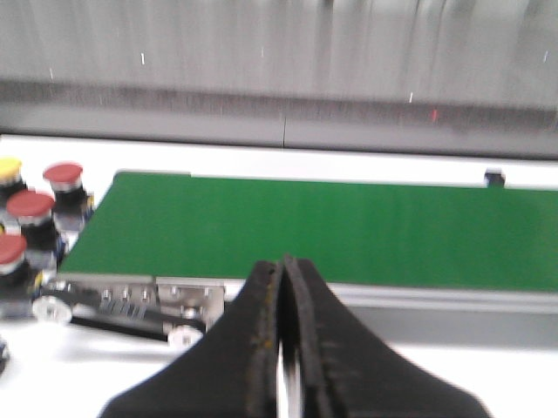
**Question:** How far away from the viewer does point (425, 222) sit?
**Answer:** 39.4 cm

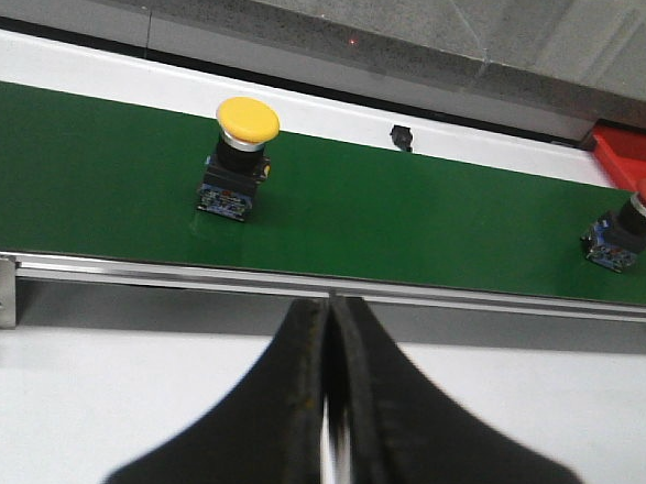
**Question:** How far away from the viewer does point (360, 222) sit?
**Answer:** 39.8 cm

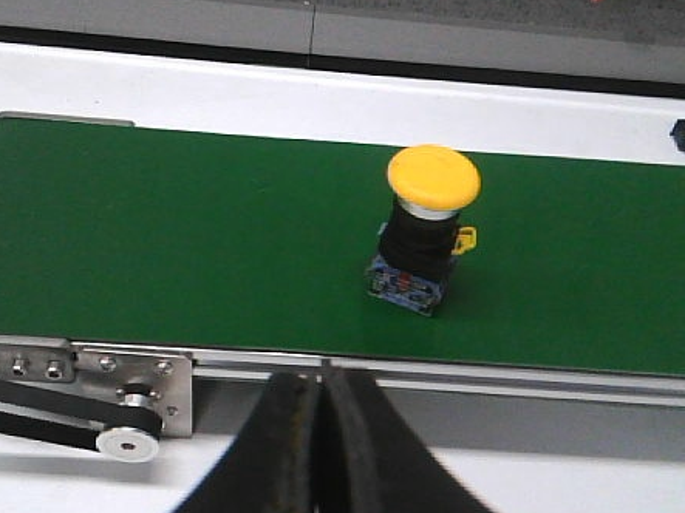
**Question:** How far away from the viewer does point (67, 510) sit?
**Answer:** 34.2 cm

